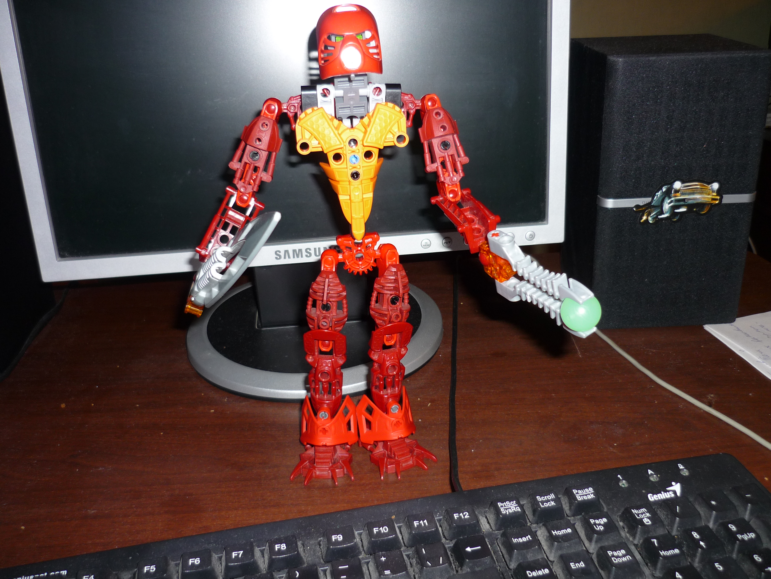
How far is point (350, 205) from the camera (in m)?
0.307
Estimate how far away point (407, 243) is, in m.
0.307
